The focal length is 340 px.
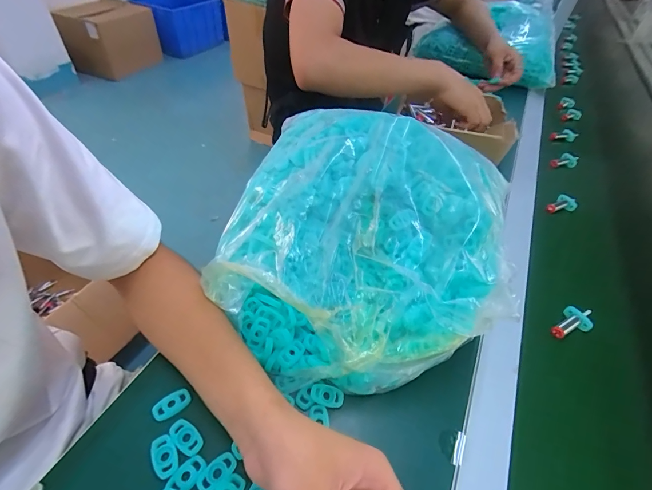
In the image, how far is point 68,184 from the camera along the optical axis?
0.837 feet

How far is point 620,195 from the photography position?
139.9cm

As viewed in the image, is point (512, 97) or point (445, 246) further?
point (512, 97)

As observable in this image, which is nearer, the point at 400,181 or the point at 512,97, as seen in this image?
the point at 400,181

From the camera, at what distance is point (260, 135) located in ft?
6.63

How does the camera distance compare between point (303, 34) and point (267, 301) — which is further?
point (303, 34)

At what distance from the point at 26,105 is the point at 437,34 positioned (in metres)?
0.99

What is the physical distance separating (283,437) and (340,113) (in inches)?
15.45

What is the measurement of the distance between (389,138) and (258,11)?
1362 millimetres

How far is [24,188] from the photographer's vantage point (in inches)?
8.74

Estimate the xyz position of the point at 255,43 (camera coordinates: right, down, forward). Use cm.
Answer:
(-32.0, -91.3, 151.9)

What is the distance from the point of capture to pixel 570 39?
1.41 metres

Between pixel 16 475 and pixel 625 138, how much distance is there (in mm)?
1751

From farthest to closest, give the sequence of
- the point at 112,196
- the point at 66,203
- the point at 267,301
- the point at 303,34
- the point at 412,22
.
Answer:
the point at 412,22
the point at 303,34
the point at 267,301
the point at 112,196
the point at 66,203

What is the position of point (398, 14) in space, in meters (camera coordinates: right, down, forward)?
(0.171, -0.544, 0.793)

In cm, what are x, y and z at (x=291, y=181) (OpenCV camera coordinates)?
(-4.0, -7.4, 39.4)

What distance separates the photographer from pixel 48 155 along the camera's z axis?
238mm

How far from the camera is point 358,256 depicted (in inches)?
11.46

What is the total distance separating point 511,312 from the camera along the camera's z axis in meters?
0.27

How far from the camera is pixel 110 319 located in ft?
3.07

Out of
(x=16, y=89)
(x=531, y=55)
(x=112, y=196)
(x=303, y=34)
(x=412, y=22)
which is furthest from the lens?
(x=412, y=22)

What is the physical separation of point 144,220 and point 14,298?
0.386ft

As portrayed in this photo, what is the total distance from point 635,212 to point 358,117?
5.051 ft
